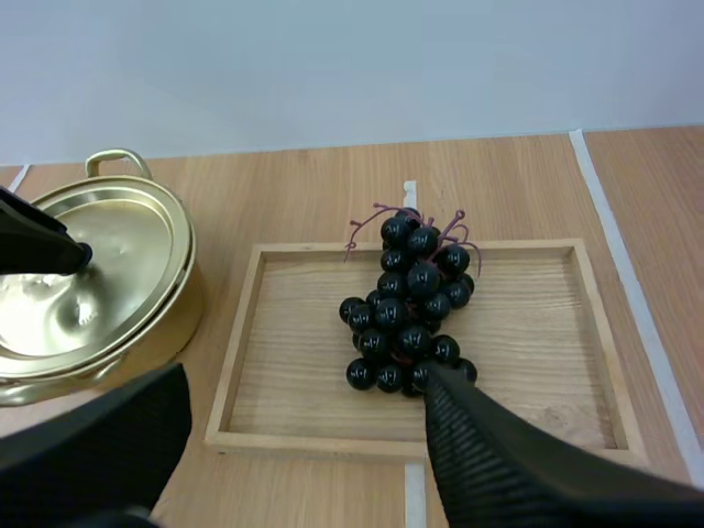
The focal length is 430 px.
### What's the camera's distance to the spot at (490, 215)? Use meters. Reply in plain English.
The camera is separated from the spot at (490, 215) by 0.370 m.

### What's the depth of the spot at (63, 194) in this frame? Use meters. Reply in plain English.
Measured from the camera, the spot at (63, 194) is 0.341 m away.

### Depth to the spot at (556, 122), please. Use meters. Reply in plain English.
From where the picture was taken, the spot at (556, 122) is about 0.408 m away.

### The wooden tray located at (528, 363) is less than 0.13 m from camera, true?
Nope.

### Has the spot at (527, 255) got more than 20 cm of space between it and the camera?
Yep.

